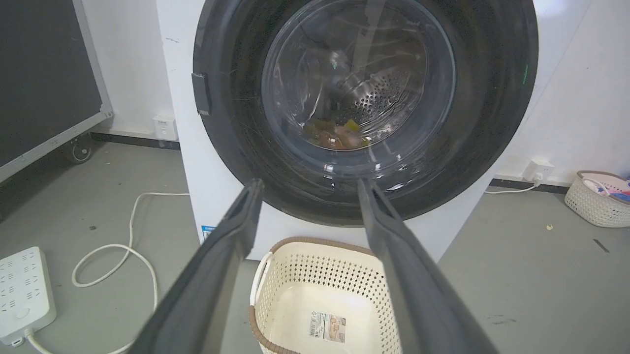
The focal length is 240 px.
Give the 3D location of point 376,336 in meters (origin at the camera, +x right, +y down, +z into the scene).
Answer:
(0.141, 0.369, 0.532)

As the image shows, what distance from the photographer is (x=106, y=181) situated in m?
0.896

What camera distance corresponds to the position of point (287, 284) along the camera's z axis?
1.998 feet

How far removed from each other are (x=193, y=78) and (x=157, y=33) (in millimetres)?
708

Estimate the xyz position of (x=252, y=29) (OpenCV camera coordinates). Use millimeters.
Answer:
(-86, -200, 335)

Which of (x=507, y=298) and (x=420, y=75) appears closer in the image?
(x=420, y=75)

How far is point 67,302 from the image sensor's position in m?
0.528

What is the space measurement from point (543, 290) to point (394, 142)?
2.346ft

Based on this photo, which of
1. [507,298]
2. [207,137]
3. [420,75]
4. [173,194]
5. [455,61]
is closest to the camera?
[455,61]

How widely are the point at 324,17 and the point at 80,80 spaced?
1.017 m

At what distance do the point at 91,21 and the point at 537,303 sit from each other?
5.658 ft

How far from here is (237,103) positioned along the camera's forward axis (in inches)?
15.26

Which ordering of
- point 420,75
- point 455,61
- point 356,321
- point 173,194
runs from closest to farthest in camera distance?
point 455,61, point 420,75, point 356,321, point 173,194

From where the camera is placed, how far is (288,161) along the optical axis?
18.05 inches

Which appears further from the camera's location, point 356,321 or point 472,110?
point 356,321

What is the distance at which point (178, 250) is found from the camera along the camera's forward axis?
2.218 ft

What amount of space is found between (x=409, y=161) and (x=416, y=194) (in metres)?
0.062

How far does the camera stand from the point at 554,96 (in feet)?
2.927

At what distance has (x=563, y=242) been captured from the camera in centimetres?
86.0

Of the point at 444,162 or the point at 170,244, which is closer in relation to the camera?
the point at 444,162

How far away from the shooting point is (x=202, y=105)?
375 mm

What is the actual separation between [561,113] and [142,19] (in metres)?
1.647

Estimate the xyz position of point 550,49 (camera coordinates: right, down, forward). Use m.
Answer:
(0.355, -0.183, 0.338)
